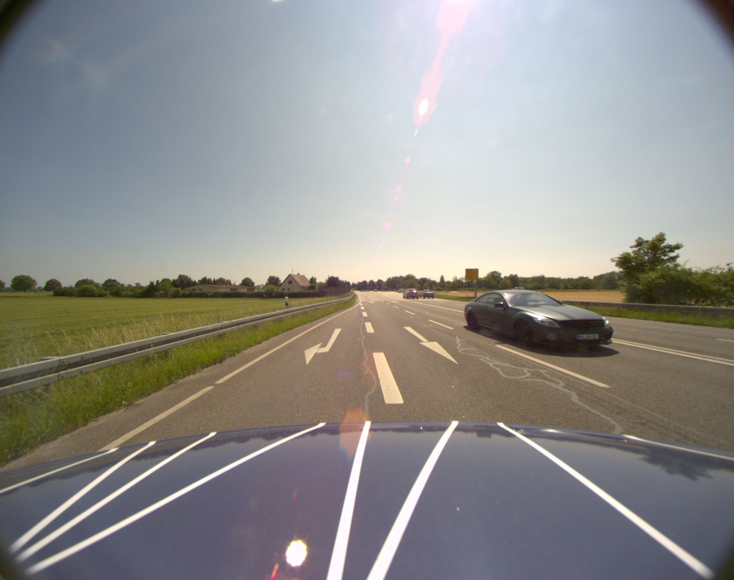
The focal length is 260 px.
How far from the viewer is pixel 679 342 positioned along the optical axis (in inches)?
297

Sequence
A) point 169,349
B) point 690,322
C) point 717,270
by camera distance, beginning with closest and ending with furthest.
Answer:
point 169,349, point 690,322, point 717,270

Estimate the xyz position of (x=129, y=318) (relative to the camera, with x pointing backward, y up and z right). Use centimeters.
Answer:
(-2297, -231, -2129)

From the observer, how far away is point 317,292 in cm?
7230

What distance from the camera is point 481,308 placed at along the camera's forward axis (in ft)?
28.3

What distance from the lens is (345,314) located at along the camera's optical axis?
17505 millimetres

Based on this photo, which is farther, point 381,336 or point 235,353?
point 381,336

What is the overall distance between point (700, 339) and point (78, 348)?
22518 mm

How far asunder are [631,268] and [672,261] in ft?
6.35

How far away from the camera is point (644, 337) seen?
27.2 ft

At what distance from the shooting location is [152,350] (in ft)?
15.7

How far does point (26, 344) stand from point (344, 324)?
51.2 feet

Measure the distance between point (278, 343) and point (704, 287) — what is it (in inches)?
883

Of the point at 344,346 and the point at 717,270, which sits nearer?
the point at 344,346

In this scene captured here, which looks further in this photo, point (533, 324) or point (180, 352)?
point (533, 324)

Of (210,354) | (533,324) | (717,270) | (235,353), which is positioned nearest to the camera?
(210,354)

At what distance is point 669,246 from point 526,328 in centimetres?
1956

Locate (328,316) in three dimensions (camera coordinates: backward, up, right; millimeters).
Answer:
(-16440, -1478, -2578)

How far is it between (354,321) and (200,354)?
8485 millimetres

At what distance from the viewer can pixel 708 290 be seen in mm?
14285

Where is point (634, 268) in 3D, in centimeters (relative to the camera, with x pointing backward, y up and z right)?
(-1817, 173, 1877)

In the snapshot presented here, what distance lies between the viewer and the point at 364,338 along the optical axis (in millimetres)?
8899

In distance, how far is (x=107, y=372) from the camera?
12.9 feet
